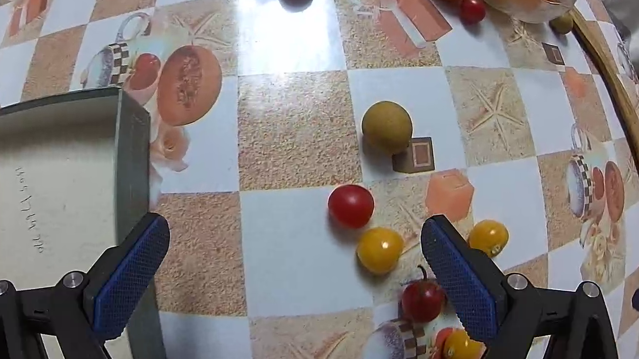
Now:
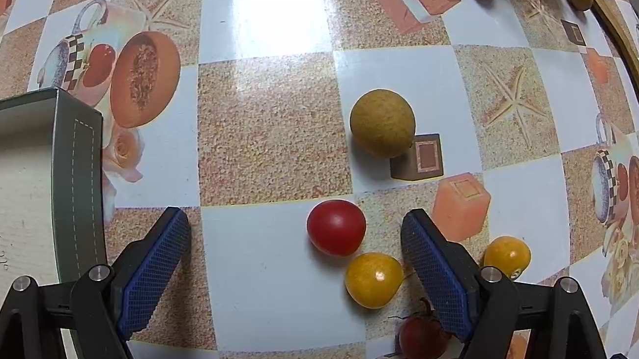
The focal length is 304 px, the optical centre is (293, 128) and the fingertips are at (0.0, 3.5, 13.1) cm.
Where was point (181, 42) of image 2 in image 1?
[222, 57]
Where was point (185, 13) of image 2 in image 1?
[224, 32]
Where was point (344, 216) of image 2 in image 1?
[357, 197]
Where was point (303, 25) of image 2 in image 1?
[323, 47]
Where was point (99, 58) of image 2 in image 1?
[144, 65]
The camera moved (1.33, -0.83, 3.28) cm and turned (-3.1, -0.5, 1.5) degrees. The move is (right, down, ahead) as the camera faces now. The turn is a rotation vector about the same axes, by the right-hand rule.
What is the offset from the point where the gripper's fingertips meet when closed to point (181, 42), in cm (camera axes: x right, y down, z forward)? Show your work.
In image 1: (222, 57)
Lens distortion: too large to triangulate
Estimated depth ≈ 14.1 cm
Right of the camera ≈ -5.6 cm
Down from the camera ≈ -4.3 cm
From the fingertips = (right, down, depth) - fingertips = (-5.6, -4.3, 14.1) - (0.0, 3.5, 13.1) = (-5.6, -7.8, 1.0) cm
Would closing now pinch that exact spot? no
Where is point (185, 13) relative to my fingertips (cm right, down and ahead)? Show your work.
In image 1: (224, 32)
Lens distortion: too large to triangulate
Estimated depth ≈ 14.6 cm
Right of the camera ≈ -5.7 cm
Down from the camera ≈ -6.1 cm
From the fingertips = (right, down, depth) - fingertips = (-5.7, -6.1, 14.6) - (0.0, 3.5, 13.1) = (-5.7, -9.6, 1.5) cm
Would closing now pinch that exact spot? no
